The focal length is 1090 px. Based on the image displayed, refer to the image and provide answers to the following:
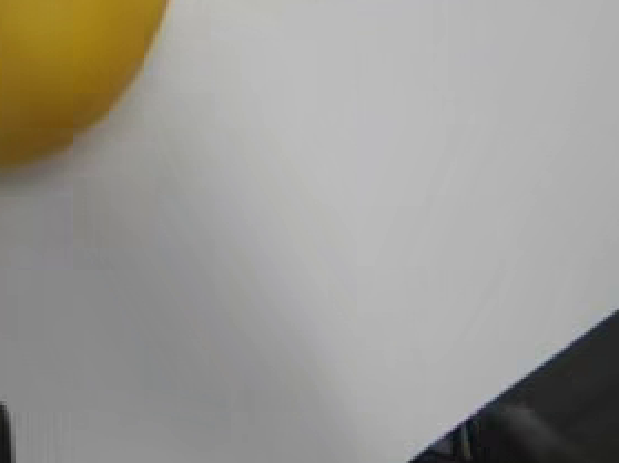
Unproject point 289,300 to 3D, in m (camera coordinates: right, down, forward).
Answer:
(-0.005, 0.016, 0.254)

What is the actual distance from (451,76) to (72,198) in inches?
3.90

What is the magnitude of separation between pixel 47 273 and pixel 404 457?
10.2cm

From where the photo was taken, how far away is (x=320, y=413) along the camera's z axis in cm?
26.0

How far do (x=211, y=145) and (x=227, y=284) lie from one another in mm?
32

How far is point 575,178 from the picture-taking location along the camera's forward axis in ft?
0.945

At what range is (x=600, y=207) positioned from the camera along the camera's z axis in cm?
29.2

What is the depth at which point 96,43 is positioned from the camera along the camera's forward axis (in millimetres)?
182

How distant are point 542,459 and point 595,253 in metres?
0.195

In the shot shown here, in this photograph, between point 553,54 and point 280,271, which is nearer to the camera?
point 280,271

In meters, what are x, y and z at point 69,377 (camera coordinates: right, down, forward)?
(-0.051, 0.031, 0.231)

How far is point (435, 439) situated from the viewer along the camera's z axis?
27.6 cm

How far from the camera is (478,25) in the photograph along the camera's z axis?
10.67 inches

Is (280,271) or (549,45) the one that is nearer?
(280,271)

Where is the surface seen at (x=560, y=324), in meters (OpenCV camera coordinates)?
(0.064, 0.024, 0.290)

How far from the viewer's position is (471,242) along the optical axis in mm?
275

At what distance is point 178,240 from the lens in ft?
0.788

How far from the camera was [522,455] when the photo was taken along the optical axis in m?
0.107

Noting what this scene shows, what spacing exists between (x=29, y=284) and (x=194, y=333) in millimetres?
39

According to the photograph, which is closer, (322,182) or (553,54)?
(322,182)

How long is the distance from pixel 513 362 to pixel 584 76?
0.248ft

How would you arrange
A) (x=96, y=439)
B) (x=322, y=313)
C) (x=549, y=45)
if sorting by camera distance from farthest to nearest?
1. (x=549, y=45)
2. (x=322, y=313)
3. (x=96, y=439)

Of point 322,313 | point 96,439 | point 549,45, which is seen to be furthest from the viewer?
point 549,45
